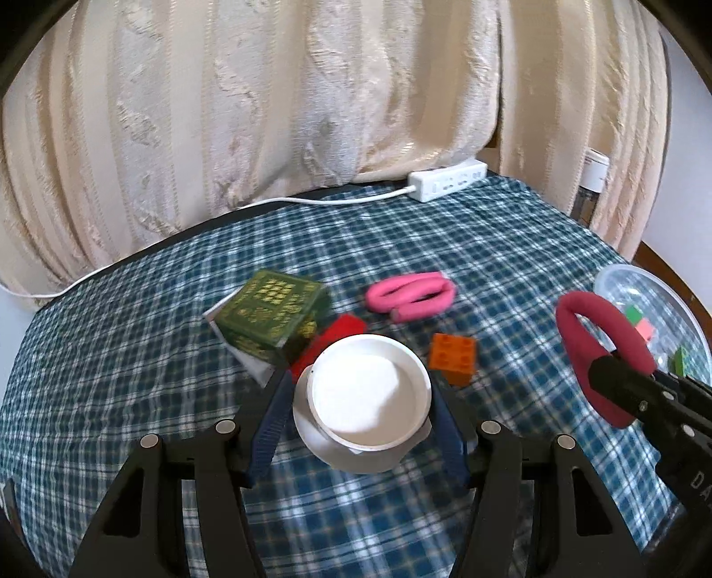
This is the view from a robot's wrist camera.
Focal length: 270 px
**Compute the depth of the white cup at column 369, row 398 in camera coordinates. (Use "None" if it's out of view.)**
roughly 103 mm

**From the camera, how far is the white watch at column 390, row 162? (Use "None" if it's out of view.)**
None

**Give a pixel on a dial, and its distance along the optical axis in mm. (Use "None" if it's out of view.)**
None

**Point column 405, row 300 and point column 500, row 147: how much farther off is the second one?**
roughly 232 mm

